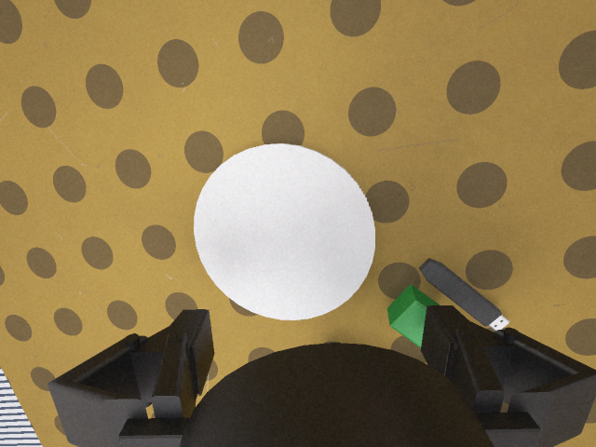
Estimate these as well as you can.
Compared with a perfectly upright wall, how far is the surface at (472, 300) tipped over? ~89 deg
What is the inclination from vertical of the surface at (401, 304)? ~0 deg
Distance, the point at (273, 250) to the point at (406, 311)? ~3in
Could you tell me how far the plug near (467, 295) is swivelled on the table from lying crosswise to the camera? ~37 deg
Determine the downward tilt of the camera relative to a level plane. ~71 deg
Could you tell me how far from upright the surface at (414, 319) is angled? ~90 deg
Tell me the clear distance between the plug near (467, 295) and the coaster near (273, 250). ~1in
